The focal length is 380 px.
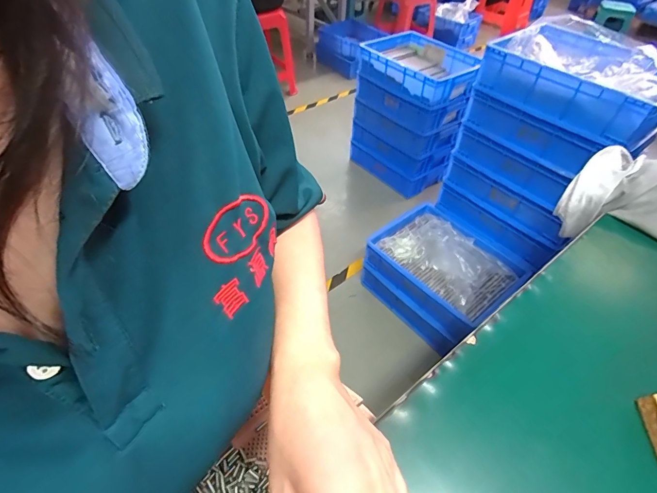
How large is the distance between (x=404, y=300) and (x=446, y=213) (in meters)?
0.324

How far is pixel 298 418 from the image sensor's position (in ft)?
0.724

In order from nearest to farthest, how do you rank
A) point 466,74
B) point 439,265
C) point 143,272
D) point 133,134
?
point 133,134
point 143,272
point 439,265
point 466,74

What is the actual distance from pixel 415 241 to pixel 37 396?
1067 millimetres

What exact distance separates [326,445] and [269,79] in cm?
22.9

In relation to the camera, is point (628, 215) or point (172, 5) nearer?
point (172, 5)

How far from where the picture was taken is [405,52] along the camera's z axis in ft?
4.903

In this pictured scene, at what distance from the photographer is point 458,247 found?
1144mm

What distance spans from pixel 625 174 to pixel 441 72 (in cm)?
112.8

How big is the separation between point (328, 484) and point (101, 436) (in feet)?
0.367

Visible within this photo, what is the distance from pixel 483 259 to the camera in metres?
1.112

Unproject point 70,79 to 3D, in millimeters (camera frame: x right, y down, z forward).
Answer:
(-95, -62, 140)

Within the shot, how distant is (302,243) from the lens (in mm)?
330

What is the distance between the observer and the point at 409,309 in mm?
1123

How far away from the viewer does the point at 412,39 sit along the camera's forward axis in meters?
1.477

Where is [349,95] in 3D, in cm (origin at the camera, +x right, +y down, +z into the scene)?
(11.7, -83.8, 210.0)

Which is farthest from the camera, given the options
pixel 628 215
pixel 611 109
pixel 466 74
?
pixel 466 74

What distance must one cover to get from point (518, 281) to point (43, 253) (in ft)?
3.730

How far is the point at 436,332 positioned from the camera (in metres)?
1.070

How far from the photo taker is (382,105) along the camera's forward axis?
1.430 meters

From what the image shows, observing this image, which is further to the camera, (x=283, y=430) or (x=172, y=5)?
(x=283, y=430)

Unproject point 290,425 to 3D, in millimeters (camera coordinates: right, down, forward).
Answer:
(-22, 104, 220)

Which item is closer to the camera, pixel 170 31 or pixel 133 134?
pixel 133 134
